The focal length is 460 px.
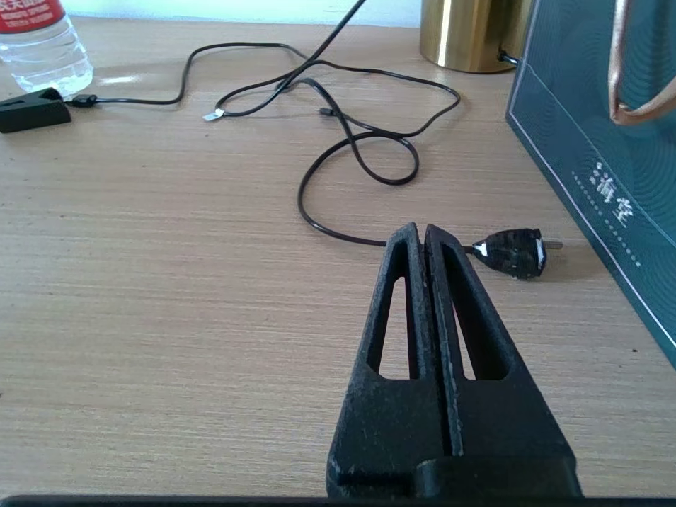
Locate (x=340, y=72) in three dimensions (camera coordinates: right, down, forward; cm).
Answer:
(0.3, -19.2, 48.7)

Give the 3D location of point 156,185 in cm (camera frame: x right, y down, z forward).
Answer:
(-14.1, -5.3, 37.2)

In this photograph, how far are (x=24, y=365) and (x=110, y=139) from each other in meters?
0.220

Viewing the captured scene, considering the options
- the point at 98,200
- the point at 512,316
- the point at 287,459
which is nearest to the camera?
the point at 287,459

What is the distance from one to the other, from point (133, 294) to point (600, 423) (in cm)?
28.3

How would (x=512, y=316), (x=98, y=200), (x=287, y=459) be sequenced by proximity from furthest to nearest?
(x=98, y=200), (x=512, y=316), (x=287, y=459)

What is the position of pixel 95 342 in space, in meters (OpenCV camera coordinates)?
(-0.139, 0.051, 0.277)

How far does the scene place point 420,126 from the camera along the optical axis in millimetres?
412

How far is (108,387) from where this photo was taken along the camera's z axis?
0.256 meters

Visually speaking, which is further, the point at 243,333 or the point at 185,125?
the point at 185,125

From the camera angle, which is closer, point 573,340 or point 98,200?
point 573,340

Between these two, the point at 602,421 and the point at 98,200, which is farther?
the point at 98,200

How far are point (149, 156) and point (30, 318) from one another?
16.3 centimetres

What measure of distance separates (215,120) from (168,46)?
0.179 metres

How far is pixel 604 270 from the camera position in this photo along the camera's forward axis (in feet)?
0.956

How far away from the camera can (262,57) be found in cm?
51.7

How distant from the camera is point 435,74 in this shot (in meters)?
0.477

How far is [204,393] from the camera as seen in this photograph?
0.250 metres

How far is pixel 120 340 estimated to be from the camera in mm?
277

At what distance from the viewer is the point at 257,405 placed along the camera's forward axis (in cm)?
24.3

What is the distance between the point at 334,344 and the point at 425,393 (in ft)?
0.623

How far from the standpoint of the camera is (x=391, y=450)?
0.226 ft

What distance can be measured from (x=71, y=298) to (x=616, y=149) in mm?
352
